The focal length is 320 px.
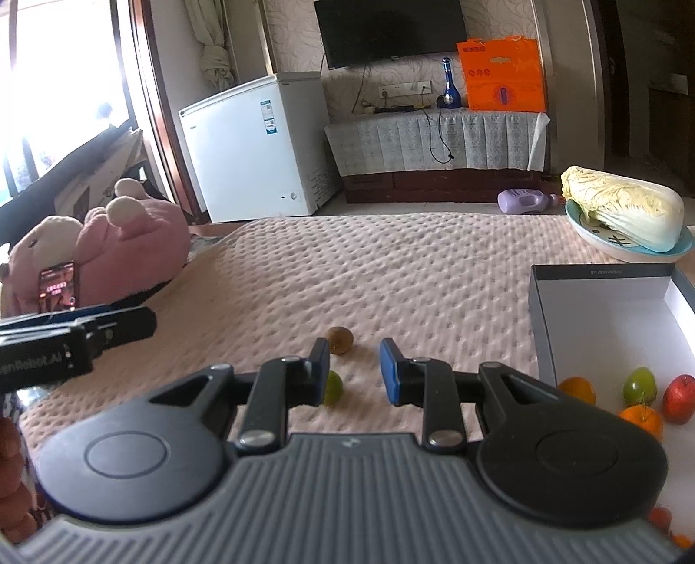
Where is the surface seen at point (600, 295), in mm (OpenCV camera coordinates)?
(232, 27, 236)

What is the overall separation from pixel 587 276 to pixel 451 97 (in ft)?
5.591

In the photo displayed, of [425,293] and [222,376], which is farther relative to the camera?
[425,293]

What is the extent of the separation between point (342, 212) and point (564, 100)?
5.047ft

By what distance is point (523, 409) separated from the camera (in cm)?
6.0

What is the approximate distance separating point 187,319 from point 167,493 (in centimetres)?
36.4

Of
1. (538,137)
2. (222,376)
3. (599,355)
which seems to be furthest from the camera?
(538,137)

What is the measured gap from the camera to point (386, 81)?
1829mm

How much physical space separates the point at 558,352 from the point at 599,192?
9.96 inches

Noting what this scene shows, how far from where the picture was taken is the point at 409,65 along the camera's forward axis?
1718 mm

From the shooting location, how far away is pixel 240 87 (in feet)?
4.985

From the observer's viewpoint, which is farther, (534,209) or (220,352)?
(534,209)

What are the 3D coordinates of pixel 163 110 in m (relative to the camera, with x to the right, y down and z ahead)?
(-1.319, -1.087, 1.764)

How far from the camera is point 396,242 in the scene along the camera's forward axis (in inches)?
16.89

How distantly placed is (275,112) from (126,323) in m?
1.667

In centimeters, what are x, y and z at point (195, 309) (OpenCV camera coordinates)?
(-19.9, 5.3, 37.2)

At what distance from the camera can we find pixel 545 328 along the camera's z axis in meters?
0.192

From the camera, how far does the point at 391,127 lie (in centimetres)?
159.8

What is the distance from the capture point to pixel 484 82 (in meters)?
1.291

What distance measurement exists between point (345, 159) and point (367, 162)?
13.4 centimetres

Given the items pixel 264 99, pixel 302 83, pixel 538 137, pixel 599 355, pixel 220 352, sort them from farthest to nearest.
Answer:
pixel 302 83, pixel 264 99, pixel 538 137, pixel 220 352, pixel 599 355

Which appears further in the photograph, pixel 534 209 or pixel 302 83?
pixel 302 83

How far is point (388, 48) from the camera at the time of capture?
1.642 m
